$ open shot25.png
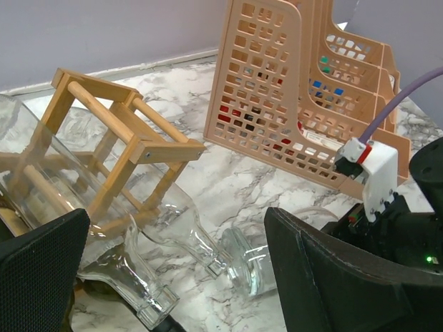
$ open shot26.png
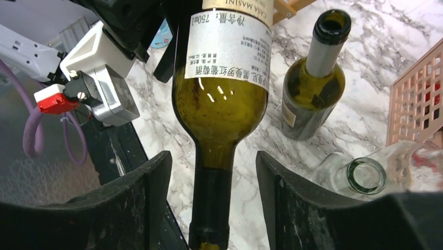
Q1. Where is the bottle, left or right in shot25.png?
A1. left

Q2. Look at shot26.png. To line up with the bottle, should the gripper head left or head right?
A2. right

